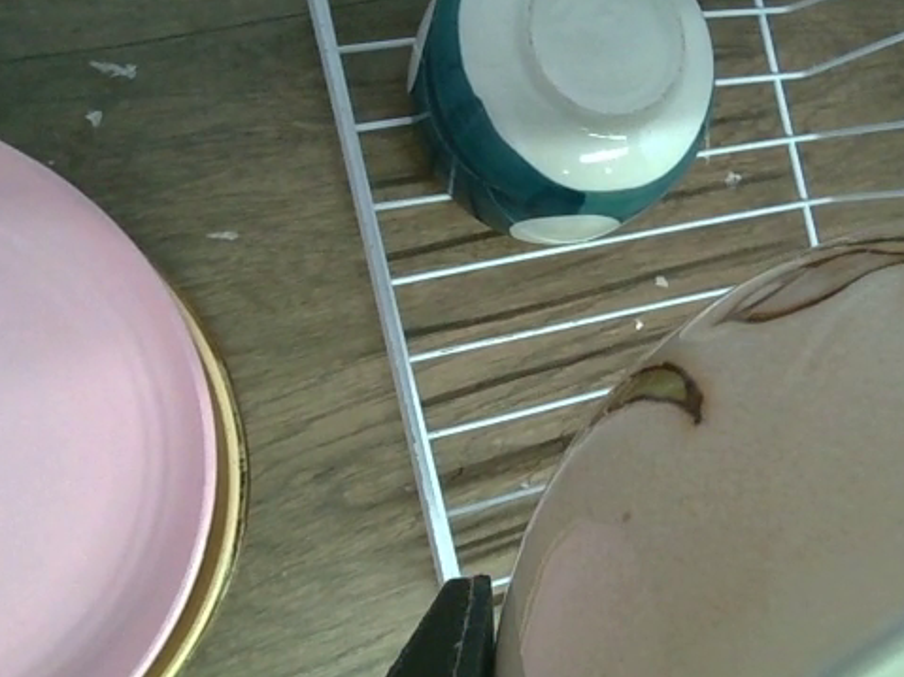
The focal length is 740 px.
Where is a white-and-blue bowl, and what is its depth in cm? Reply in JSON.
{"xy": [565, 70], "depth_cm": 23.5}
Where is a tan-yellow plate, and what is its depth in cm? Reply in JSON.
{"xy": [223, 513], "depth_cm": 23.0}
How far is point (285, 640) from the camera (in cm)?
27.0
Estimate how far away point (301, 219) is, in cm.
28.4
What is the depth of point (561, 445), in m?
0.309
